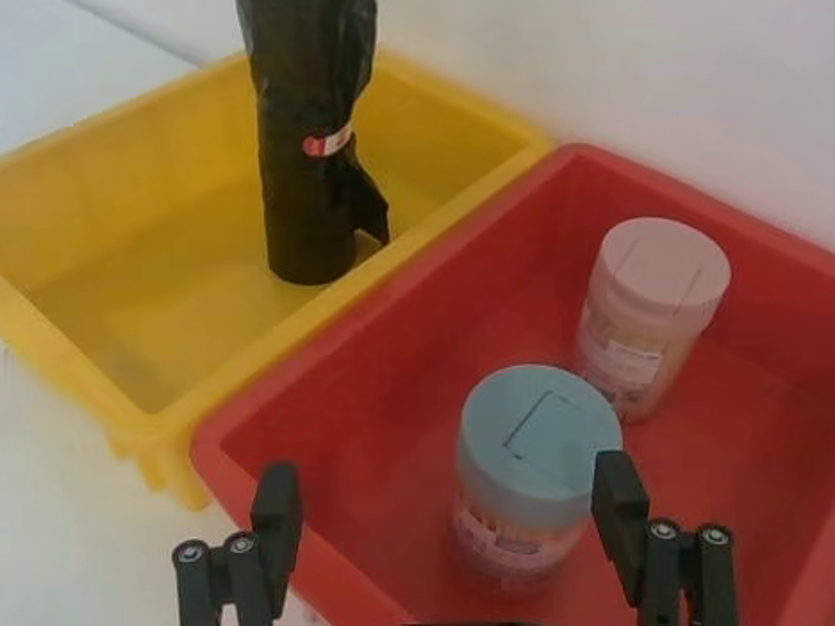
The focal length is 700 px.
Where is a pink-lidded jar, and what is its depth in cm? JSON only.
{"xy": [653, 309], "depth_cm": 25.9}
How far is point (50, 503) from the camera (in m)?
0.28
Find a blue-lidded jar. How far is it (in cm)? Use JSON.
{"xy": [539, 469], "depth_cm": 20.5}
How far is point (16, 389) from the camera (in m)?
0.32
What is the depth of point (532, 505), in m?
0.20
